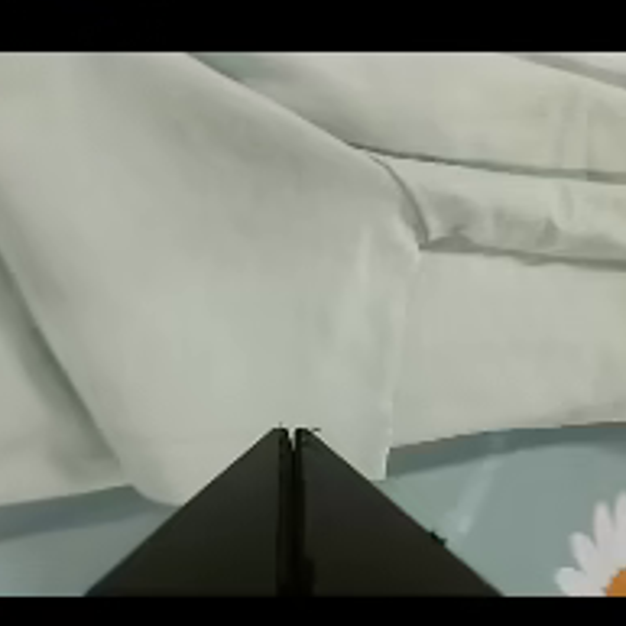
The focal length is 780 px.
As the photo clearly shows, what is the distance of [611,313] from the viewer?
404mm

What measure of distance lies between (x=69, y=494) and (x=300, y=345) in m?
0.100

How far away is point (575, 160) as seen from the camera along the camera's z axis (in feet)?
1.274

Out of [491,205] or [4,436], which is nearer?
[4,436]

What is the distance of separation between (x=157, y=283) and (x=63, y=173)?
0.156 ft

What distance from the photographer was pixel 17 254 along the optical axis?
0.245m

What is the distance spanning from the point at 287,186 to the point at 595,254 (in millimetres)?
182

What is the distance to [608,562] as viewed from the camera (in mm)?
403

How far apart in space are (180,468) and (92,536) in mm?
37

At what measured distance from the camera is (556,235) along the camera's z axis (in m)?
0.376

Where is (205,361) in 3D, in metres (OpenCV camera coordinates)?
(-0.038, 0.018, 0.280)

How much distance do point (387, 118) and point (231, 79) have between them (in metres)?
0.073

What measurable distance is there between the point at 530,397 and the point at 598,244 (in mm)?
88

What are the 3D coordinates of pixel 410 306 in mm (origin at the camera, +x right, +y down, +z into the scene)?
(42, -3, 334)

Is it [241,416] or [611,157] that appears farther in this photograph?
[611,157]

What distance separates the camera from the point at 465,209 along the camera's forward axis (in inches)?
13.52

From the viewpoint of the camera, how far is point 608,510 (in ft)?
1.322

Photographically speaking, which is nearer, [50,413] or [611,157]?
[50,413]

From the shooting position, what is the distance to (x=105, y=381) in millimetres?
259

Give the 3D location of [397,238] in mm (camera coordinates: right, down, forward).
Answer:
(35, -31, 326)

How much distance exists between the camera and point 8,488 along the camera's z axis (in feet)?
0.794
